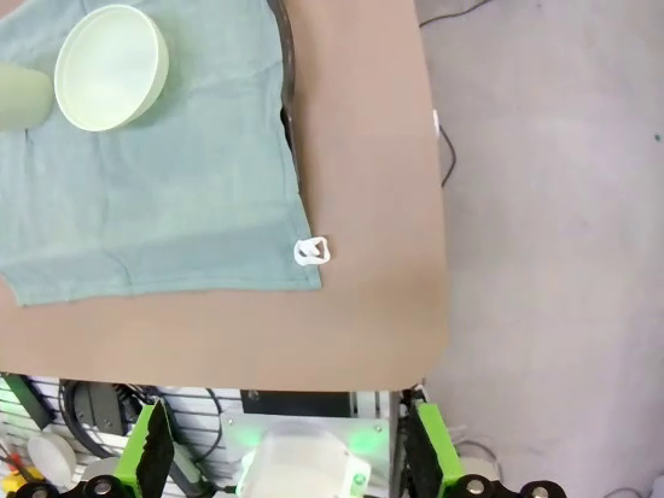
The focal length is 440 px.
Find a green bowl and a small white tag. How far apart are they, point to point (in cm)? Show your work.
Green bowl: at (110, 68), depth ≈ 33.9 cm
Small white tag: at (310, 250), depth ≈ 36.6 cm
Offset in the image plane ≈ 24.5 cm
Depth offset = 36.6 − 33.9 = 2.7 cm
Total distance = √(offset in the image plane² + depth offset²) = √(24.5² + 2.7²) = 24.6 cm
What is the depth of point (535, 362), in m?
1.225
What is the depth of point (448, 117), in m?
1.105
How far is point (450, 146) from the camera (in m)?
1.127
